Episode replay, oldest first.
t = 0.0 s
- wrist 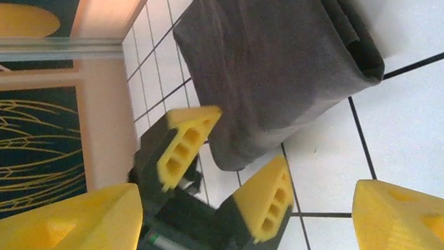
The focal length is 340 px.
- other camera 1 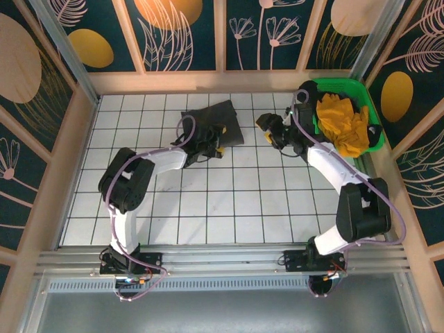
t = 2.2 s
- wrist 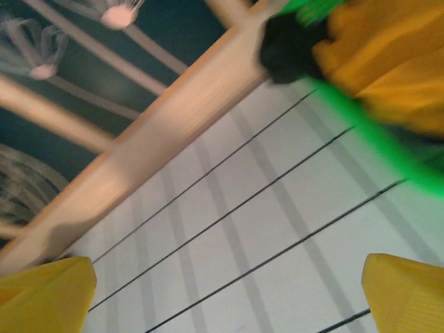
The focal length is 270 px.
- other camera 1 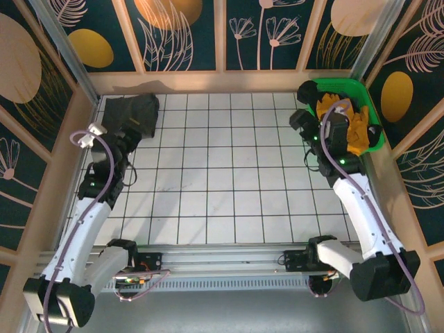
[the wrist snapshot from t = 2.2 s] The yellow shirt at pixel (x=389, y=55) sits 271 millimeters from the gripper's fingertips.
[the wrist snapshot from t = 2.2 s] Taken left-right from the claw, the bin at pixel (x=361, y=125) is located 135 millimeters right.
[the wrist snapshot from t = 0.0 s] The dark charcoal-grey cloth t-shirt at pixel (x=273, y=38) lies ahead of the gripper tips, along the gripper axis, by 197 millimeters.
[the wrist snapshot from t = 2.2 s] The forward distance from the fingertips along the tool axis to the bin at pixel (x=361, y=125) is 194 millimeters.
